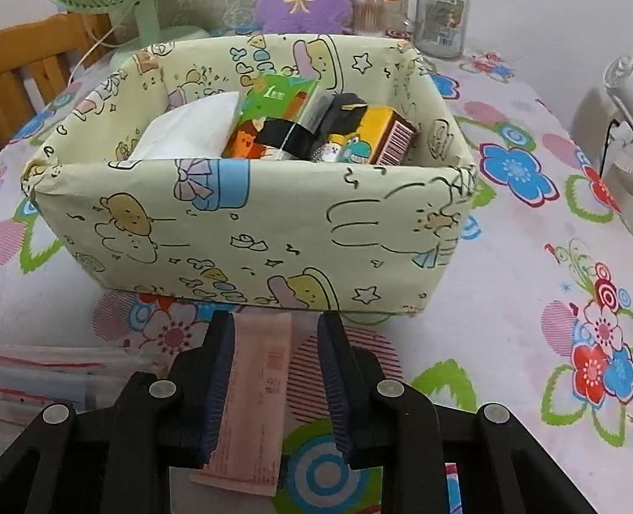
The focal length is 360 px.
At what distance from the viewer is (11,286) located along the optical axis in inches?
7.49

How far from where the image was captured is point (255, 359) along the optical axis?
0.559ft

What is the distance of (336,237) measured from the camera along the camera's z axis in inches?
5.37

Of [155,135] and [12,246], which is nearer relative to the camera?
[155,135]

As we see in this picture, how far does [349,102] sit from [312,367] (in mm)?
154

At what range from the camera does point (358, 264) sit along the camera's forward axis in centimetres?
15.1

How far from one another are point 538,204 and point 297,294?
0.216 meters

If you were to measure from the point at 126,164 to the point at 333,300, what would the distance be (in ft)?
0.371

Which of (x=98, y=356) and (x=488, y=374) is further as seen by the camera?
(x=488, y=374)

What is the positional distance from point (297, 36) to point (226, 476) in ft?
0.848

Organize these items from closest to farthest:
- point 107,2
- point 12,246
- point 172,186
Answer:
point 172,186, point 12,246, point 107,2

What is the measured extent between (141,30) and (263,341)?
513 mm

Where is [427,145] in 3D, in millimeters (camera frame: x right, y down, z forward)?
(52, -50, 152)

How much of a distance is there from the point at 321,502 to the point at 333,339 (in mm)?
90

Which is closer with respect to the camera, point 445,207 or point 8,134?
point 445,207

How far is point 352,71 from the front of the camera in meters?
0.218

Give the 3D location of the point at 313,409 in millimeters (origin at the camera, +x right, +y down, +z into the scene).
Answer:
(0, 73, 159)

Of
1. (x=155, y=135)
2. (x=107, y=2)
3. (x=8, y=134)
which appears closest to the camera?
(x=155, y=135)

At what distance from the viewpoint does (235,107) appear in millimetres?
190

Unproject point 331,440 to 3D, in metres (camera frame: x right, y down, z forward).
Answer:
(0.009, 0.085, 0.150)

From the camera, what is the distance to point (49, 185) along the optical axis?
0.114m

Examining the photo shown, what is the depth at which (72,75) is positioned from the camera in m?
0.555

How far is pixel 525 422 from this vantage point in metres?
0.149
